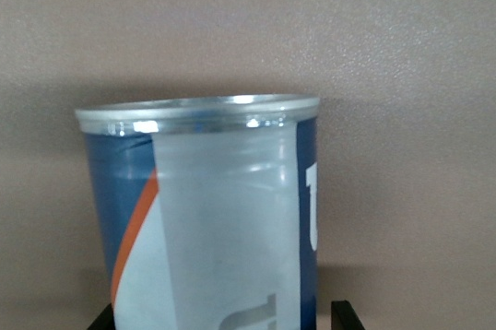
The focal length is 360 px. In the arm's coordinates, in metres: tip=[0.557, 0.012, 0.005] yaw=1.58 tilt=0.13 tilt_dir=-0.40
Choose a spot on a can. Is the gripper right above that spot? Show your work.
Can: at (206, 181)
Spot straight below the gripper: (231, 300)
Offset right in the picture ≈ 0.001 m
Offset up in the picture ≈ 0.075 m
Picture right, in the arm's axes = (cos(yaw), sin(yaw)) = (cos(1.58), sin(1.58)) = (-0.009, 1.000)
Picture up, in the arm's axes = (-sin(yaw), cos(yaw)) = (-1.000, -0.009)
Move = offset right * picture right + offset up * picture up = 0.001 * (-0.009, 1.000) + 0.075 * (-1.000, -0.009) = (-0.075, 0.000) m
New position = tip + move = (0.557, 0.012) + (-0.075, 0.000) = (0.482, 0.012) m
Distance to move = sqrt((-0.075)^2 + 0.000^2) = 0.075 m
Lined up (within 0.02 m)? 0.075 >= 0.02, so no
